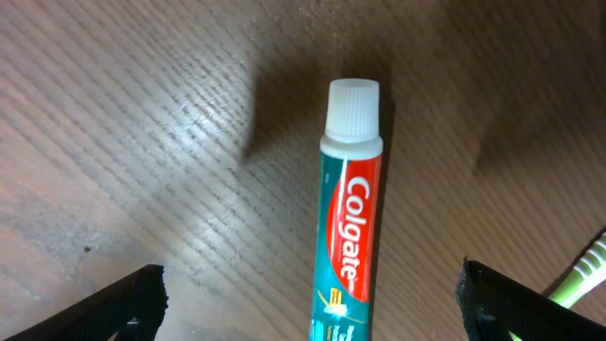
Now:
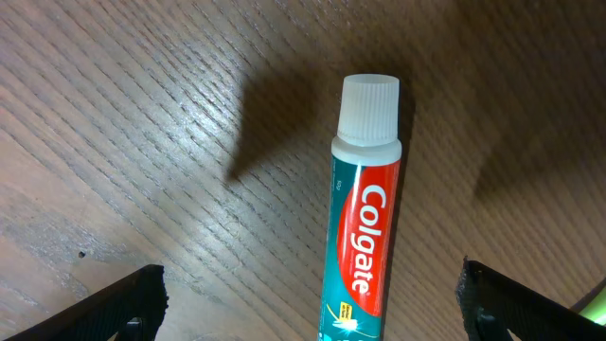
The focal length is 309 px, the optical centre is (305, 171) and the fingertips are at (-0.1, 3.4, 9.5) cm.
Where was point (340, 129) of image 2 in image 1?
[327, 127]
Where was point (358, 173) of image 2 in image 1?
[344, 167]
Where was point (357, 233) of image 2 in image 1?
[344, 222]
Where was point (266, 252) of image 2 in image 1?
[261, 244]
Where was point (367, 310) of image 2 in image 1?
[356, 295]
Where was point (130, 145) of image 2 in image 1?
[135, 145]
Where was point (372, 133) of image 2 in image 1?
[355, 130]
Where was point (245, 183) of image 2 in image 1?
[242, 179]
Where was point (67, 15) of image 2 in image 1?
[80, 27]
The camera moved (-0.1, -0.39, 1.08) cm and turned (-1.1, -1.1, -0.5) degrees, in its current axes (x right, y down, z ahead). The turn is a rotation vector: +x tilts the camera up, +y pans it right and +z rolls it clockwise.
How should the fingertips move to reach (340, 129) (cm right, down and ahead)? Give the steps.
Same point in image 1: (327, 127)
Lens distortion: small
Without the rotation = (327, 127) rotated by (1.1, 1.1, 0.5) degrees = (333, 121)
Disparity in y = 121 - 129 = -8 px, too small to triangulate
Estimated depth ~ 9.6 cm
Right of the camera = (x - centre x) * depth / focal length = (340 - 305) * 9.6 / 309 = 1.1 cm
Down from the camera = (y - centre y) * depth / focal length = (129 - 171) * 9.6 / 309 = -1.3 cm
From the fingertips = (right, down, depth) - fingertips = (1.1, -1.3, 9.6) - (-0.1, 3.4, 9.5) = (1.2, -4.7, 0.1) cm
Between the fingers? no
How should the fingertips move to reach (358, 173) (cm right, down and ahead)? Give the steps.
Same point in image 1: (344, 167)
Lens distortion: small
Without the rotation = (344, 167) rotated by (1.1, 1.1, 0.5) degrees = (350, 161)
Disparity in y = 161 - 173 = -12 px
Pixels from centre = 161 - 171 = -10 px
Depth = (focal length * move down - pixels from centre * move ahead) / disparity = (309 * (-0.39) - (-10) * 1.08) / (-12) = (-120.51 - (-10.8)) / (-12) = -109.71 / (-12) = 9.1 cm
Right of the camera = (x - centre x) * depth / focal length = (358 - 305) * 9.1 / 309 = 1.6 cm
Down from the camera = (y - centre y) * depth / focal length = (173 - 171) * 9.1 / 309 = 0.1 cm
From the fingertips = (right, down, depth) - fingertips = (1.6, 0.1, 9.1) - (-0.1, 3.4, 9.5) = (1.7, -3.3, -0.4) cm
Between the fingers? no
